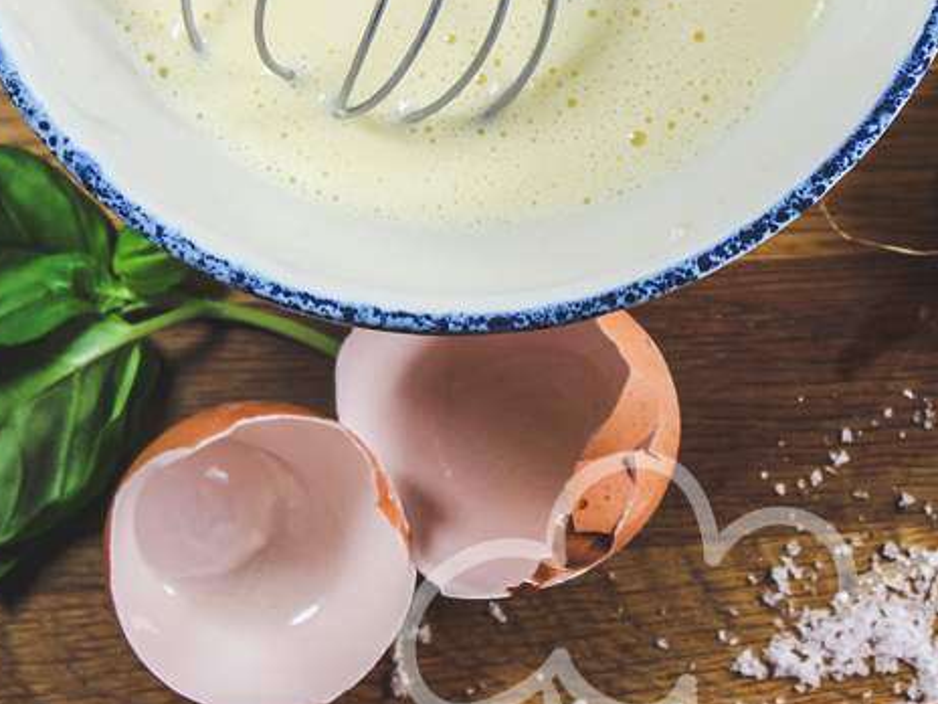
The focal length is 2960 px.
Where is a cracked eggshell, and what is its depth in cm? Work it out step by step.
Pixel: (514, 446)
Edges: (340, 417), (672, 462)
Apparent span = √((672 - 340)² + (462 - 417)²) = 335 px
Real span ≈ 5.1 cm
Distance = focal length · real span / apparent span = 2960 · 5.1 / 335 = 45.1 cm
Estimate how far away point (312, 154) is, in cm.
43.1
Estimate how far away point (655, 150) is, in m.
0.429
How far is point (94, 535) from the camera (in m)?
0.453
